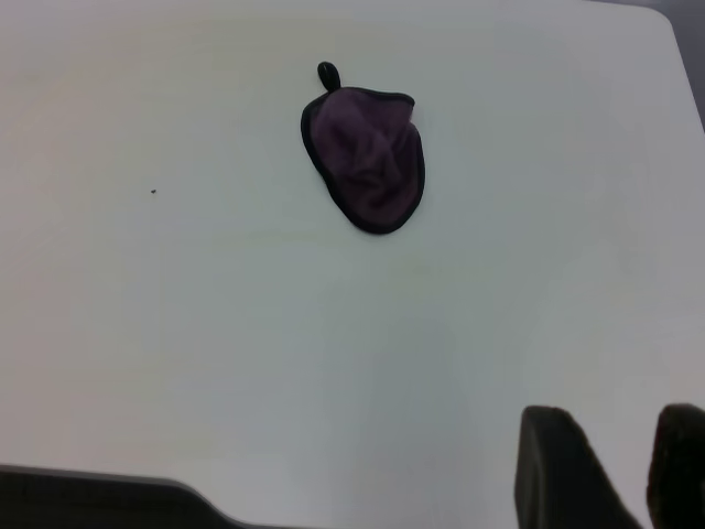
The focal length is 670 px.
the point at (553, 79) depth estimate:
68.9 cm
real distance the point at (29, 196) to the point at (231, 98):
20.4 cm
extra camera distance the point at (231, 98) compared to the point at (487, 334):
11.4 cm
the point at (684, 44) / the point at (242, 200) distance:
57.6 cm
